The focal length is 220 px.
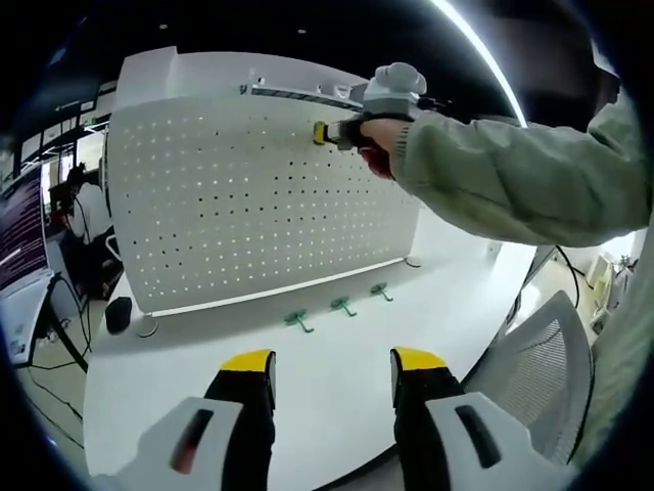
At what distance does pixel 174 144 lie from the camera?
0.748 feet

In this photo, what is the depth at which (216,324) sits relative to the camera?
0.322m

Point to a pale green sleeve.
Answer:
(511, 174)

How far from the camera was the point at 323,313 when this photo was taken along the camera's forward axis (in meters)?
0.389

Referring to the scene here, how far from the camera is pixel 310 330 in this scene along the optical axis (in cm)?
34.1

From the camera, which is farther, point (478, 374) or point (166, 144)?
point (478, 374)

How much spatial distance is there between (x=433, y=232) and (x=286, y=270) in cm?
77.8

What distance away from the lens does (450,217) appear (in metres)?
0.176

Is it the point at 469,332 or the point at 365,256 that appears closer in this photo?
the point at 469,332

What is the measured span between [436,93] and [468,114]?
123.2 cm

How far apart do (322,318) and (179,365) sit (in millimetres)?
260

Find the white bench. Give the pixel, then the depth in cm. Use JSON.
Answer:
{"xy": [338, 399], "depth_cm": 22.9}

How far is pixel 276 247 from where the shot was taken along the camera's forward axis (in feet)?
1.289

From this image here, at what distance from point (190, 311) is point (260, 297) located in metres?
0.147

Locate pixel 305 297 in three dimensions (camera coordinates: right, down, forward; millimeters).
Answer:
(-52, 95, 431)

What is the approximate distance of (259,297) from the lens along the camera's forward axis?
410mm

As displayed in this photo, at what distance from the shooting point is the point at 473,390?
8.89 inches

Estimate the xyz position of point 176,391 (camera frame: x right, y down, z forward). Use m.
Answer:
(-0.208, 0.190, 0.188)

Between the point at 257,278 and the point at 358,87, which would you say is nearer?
the point at 257,278
